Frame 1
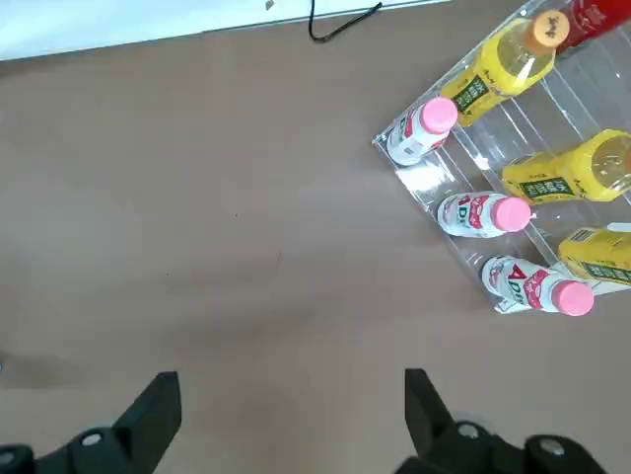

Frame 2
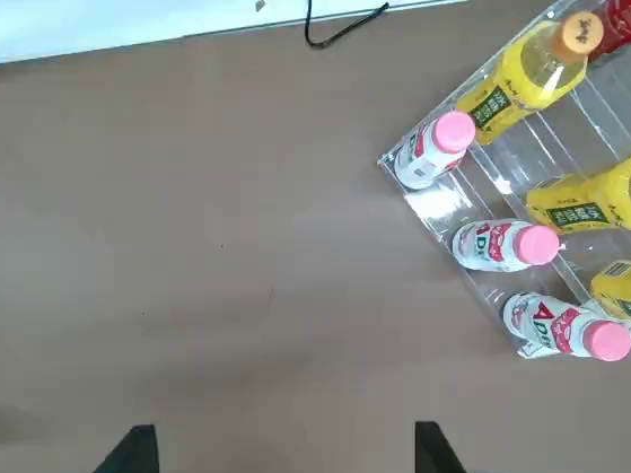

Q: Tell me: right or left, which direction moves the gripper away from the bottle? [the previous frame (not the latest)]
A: left
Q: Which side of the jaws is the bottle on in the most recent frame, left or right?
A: right
